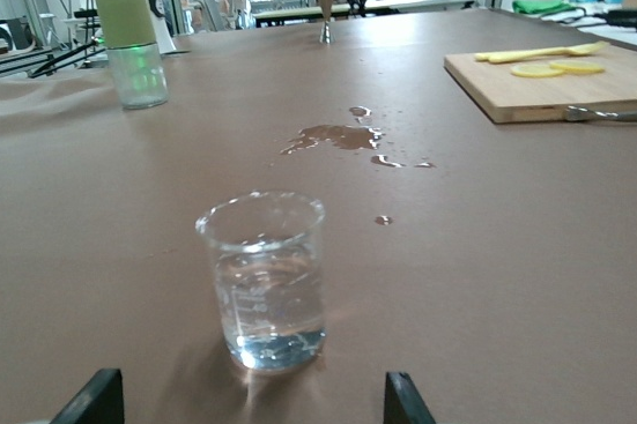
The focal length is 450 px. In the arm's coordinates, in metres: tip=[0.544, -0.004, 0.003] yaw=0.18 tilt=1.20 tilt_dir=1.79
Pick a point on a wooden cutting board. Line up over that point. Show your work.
Wooden cutting board: at (511, 99)
Where the gripper would land: (261, 399)
Gap right in the picture: about 0.241 m
Gap up in the picture: about 0.328 m
Picture right, in the arm's axes = (cos(yaw), sin(yaw)) = (cos(0.18), sin(0.18)) = (0.984, 0.179)
Picture up, in the arm's axes = (-sin(yaw), cos(yaw)) = (-0.179, 0.984)
Move = gap right * picture right + gap up * picture up = 0.241 * (0.984, 0.179) + 0.328 * (-0.179, 0.984) = (0.178, 0.366) m
Goal = tip + move = (0.544, -0.004) + (0.178, 0.366) = (0.722, 0.362) m
Distance to move = sqrt(0.178^2 + 0.366^2) = 0.407 m
Lined up before the move (within 0.02 m)? 0.407 >= 0.02, so no
